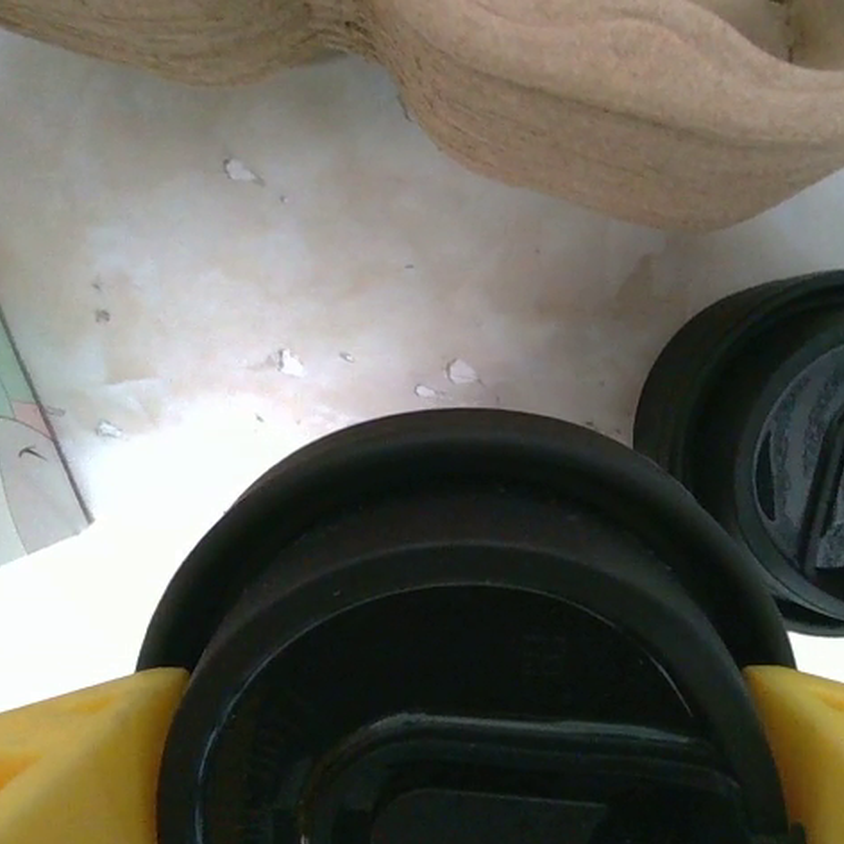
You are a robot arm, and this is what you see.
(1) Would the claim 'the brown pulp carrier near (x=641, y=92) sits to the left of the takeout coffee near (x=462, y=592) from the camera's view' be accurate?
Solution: no
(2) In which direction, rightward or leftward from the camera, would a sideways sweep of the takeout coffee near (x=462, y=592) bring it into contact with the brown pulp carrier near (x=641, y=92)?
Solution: rightward
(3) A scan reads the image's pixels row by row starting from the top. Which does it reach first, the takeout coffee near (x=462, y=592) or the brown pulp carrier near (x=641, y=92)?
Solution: the brown pulp carrier
